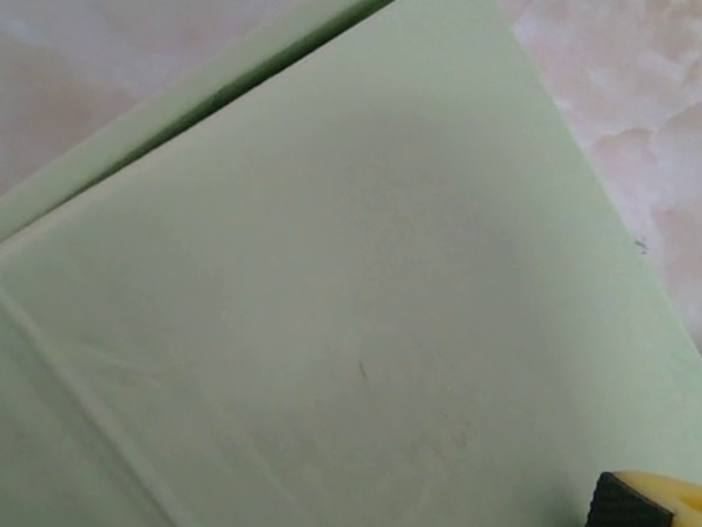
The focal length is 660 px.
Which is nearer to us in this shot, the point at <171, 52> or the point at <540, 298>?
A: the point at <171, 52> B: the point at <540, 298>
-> B: the point at <540, 298>
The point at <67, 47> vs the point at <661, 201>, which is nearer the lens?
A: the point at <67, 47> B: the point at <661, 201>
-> A: the point at <67, 47>
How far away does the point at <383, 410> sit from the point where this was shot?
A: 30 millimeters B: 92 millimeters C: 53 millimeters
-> B: 92 millimeters
